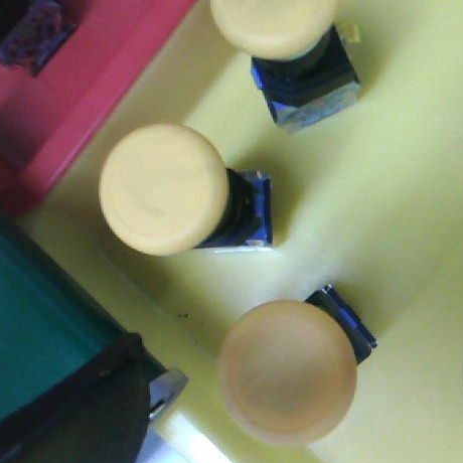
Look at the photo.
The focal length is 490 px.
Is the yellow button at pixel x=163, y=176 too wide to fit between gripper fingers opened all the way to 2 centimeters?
yep

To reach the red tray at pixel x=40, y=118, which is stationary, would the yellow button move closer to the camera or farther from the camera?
farther

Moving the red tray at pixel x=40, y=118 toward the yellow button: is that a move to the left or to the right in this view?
right

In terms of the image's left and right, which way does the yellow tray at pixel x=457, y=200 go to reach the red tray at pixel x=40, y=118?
left

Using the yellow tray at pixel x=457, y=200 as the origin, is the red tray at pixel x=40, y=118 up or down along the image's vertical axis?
up

